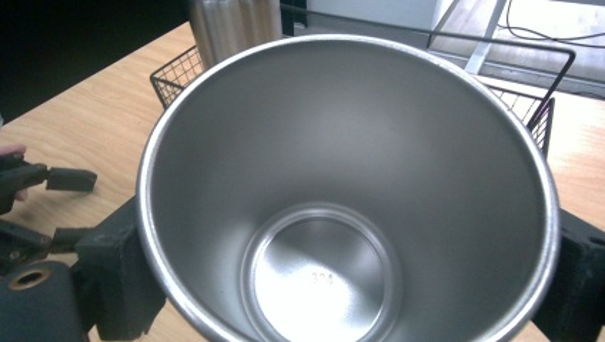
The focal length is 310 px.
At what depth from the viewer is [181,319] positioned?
0.243 meters

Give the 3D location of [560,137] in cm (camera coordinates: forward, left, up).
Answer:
(34.0, -28.5, 3.7)

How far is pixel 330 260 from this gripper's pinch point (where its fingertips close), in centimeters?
2.6

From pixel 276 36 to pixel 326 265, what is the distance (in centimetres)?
25.2

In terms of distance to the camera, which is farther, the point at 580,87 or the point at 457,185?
the point at 580,87

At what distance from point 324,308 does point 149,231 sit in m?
0.066

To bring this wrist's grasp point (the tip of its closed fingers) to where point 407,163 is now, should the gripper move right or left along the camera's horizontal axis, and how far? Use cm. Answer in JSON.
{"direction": "right", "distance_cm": 2.5}

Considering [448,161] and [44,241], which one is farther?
[44,241]

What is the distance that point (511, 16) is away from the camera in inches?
77.55

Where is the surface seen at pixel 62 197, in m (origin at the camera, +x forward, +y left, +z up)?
(0.341, 0.266, -0.030)

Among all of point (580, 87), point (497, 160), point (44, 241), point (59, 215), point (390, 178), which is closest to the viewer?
point (497, 160)

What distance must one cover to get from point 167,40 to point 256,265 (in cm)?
59.7

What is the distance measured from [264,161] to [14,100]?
1085 millimetres

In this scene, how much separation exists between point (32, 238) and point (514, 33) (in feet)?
7.640

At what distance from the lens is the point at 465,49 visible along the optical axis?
1690mm

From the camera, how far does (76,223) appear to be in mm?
316

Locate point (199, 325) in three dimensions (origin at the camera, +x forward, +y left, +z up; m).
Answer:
(0.050, 0.017, -0.025)

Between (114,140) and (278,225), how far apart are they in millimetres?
369

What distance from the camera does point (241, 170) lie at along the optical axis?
98 millimetres

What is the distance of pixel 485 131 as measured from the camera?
7.9cm

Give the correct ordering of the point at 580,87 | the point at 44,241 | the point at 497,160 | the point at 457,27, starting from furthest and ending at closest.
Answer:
the point at 457,27, the point at 580,87, the point at 44,241, the point at 497,160

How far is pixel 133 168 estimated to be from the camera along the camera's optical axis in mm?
360

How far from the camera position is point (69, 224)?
31.5cm

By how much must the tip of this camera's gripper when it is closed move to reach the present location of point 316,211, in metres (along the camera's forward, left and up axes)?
(0.010, 0.003, -0.010)

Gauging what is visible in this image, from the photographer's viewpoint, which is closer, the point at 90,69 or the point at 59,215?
the point at 59,215

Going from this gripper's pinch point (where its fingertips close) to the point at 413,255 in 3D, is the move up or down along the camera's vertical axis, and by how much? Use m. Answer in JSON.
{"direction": "down", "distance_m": 0.021}

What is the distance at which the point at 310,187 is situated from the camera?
0.382ft
